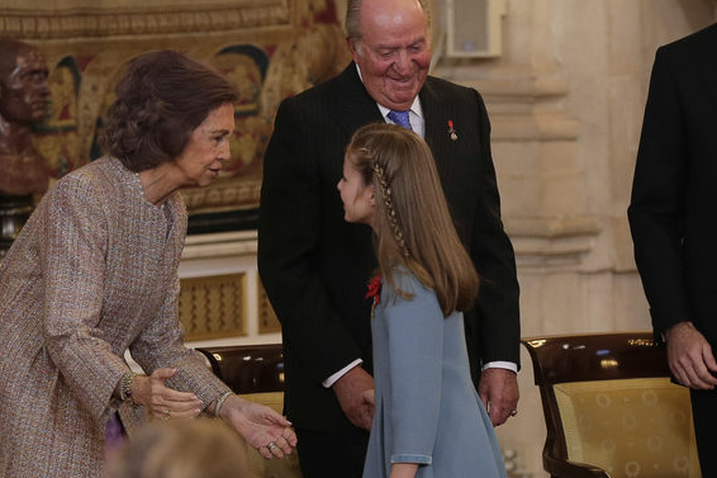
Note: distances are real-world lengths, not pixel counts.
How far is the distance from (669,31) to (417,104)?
17.8ft

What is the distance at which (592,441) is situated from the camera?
9259mm

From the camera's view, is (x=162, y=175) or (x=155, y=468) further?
(x=162, y=175)

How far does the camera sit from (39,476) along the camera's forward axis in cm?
711

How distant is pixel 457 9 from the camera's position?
13154 mm

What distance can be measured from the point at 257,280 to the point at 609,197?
1405 millimetres

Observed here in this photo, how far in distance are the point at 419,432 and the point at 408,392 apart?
0.08 m

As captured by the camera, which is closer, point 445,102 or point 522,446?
point 445,102

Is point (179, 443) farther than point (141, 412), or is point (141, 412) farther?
point (141, 412)

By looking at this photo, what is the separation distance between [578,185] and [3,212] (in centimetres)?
268

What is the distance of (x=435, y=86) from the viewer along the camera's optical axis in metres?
8.10

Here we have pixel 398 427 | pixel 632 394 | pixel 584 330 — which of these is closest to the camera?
pixel 398 427

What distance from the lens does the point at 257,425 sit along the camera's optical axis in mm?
7318

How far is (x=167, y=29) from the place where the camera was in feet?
41.2

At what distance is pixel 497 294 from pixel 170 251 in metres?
0.98

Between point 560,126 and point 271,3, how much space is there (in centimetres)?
118

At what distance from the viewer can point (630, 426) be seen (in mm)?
9302

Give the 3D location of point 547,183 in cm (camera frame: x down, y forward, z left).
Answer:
(-21, 1327, -71)

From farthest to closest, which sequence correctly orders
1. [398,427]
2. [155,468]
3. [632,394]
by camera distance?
1. [632,394]
2. [398,427]
3. [155,468]

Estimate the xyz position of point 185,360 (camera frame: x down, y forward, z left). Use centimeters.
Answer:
(26, 762, 37)

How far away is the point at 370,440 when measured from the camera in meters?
7.35

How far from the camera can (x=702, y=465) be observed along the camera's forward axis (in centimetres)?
845

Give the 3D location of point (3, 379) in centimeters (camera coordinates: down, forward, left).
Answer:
(28, 714, 71)
